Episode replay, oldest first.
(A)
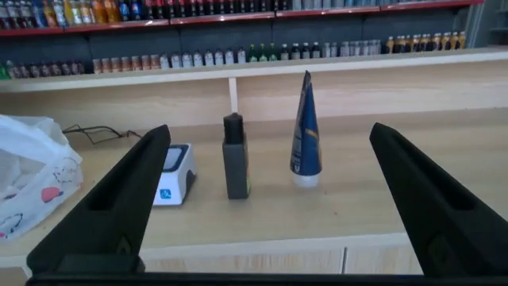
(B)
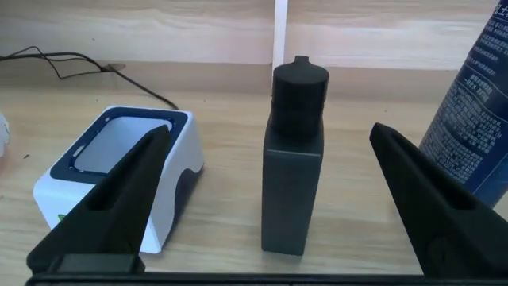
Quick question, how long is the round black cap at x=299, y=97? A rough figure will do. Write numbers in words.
Two inches
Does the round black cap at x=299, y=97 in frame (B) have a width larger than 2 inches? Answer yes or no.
No
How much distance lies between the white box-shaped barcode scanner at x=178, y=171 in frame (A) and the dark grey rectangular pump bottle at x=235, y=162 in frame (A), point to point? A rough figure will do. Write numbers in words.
Four inches
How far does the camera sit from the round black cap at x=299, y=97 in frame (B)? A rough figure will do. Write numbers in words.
Five inches
